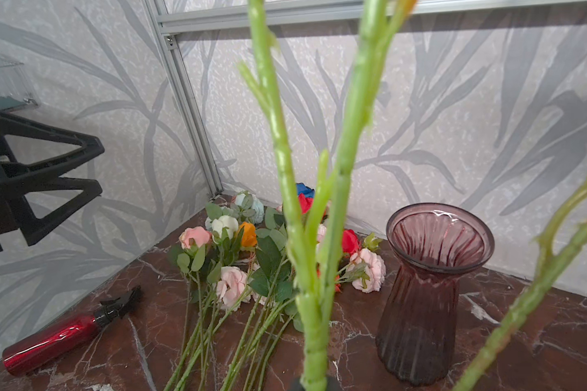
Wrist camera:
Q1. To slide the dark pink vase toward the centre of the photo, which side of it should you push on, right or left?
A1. right

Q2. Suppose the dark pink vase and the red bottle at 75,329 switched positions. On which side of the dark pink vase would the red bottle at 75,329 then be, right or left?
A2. right

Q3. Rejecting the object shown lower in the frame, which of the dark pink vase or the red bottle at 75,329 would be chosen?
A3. the dark pink vase

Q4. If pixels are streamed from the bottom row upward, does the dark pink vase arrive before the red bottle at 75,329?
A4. no

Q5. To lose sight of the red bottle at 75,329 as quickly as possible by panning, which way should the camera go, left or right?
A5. right

